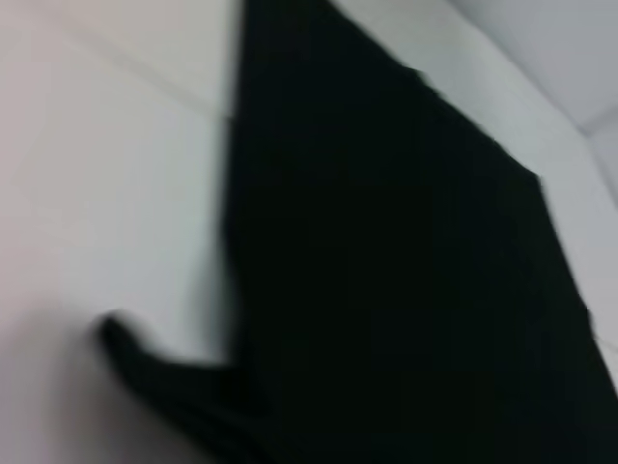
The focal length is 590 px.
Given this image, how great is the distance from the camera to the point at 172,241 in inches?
11.29

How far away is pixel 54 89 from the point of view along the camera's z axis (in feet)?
0.919

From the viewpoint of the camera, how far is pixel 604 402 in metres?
0.565

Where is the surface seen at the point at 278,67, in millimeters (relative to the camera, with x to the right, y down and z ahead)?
(-17, -122, 429)

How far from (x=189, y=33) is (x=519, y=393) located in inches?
13.84

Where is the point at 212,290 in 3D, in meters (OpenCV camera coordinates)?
(-0.044, 0.027, 0.289)

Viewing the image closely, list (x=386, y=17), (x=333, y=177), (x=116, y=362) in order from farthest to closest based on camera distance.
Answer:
(x=386, y=17), (x=333, y=177), (x=116, y=362)

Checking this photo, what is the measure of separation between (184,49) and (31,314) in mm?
208

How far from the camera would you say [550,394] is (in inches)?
19.27

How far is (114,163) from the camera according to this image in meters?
0.283

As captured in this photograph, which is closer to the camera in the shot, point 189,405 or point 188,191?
point 189,405

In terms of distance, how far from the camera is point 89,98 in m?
0.293

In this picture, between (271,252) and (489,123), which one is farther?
(489,123)

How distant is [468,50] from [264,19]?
47.4 cm

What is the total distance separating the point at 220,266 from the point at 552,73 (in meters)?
0.900

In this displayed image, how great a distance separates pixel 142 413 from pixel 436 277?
26.7 cm

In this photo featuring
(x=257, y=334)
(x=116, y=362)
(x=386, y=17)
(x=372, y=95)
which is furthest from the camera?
(x=386, y=17)

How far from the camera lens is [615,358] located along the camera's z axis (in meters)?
0.658

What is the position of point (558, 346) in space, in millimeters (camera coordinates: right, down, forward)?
(237, 103, 550)

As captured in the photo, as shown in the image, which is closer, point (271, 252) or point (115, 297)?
point (115, 297)

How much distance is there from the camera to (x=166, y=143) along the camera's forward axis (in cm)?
31.7

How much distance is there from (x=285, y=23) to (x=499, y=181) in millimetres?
310

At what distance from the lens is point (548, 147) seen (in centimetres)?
88.2
